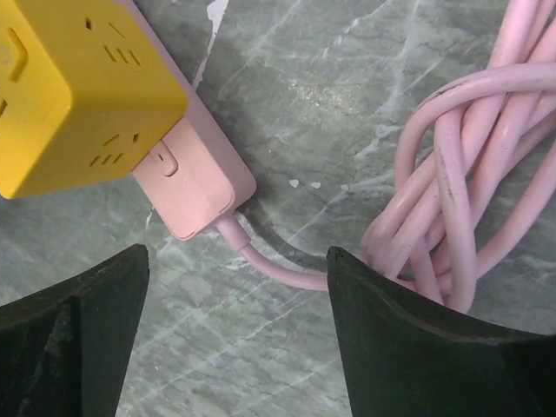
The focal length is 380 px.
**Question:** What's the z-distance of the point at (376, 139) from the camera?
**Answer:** 166 millimeters

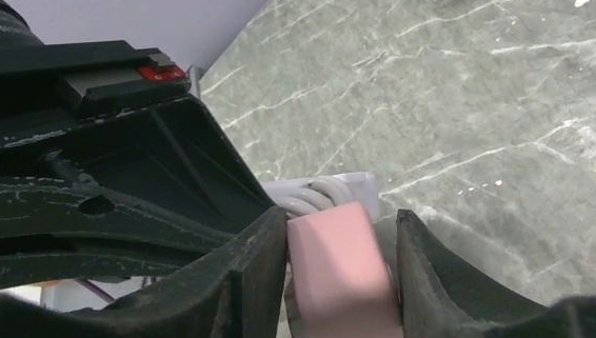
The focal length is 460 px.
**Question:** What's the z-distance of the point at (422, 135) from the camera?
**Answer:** 355 millimeters

